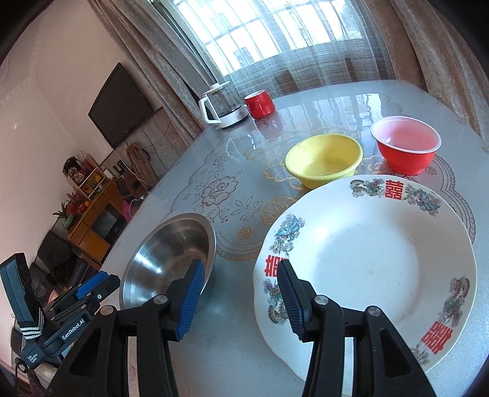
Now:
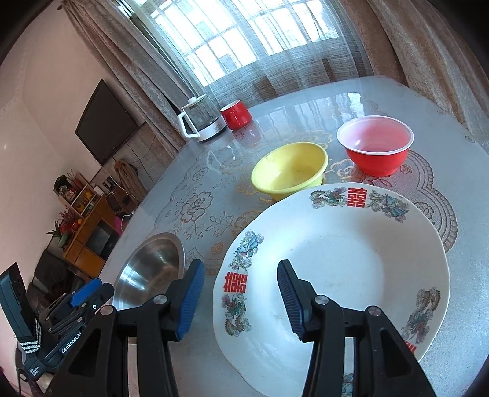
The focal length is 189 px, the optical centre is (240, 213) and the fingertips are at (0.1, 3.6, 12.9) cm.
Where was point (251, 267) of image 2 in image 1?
[292, 252]
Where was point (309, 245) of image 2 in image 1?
[348, 233]
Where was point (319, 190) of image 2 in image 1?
[358, 179]
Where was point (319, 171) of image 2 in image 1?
[355, 162]
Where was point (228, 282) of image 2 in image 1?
[269, 266]
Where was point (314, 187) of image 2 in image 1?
[352, 177]
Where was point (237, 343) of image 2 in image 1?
[280, 331]
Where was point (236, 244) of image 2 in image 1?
[276, 227]
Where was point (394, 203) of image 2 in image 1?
[428, 198]
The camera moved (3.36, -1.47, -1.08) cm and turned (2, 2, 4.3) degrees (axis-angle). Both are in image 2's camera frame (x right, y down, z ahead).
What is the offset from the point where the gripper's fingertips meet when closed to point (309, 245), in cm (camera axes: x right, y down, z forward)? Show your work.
Match in image 1: (348, 233)
Lens distortion: too large to triangulate
Depth by eye ≈ 17.8 cm
Right of the camera ≈ 6.9 cm
Down from the camera ≈ 3.2 cm
From the fingertips = (right, down, depth) − fingertips = (6.9, 3.2, 17.8) − (0.1, 3.6, 12.9) = (6.8, -0.4, 4.9) cm
If I closed now, would that point be between the fingertips? no
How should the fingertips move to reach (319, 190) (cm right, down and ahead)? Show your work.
Match in image 1: (358, 179)
Lens distortion: too large to triangulate
Depth by eye ≈ 18.7 cm
Right of the camera ≈ 8.4 cm
Down from the camera ≈ -2.5 cm
From the fingertips = (right, down, depth) − fingertips = (8.4, -2.5, 18.7) − (0.1, 3.6, 12.9) = (8.3, -6.1, 5.8) cm
If I closed now, would that point be between the fingertips? no
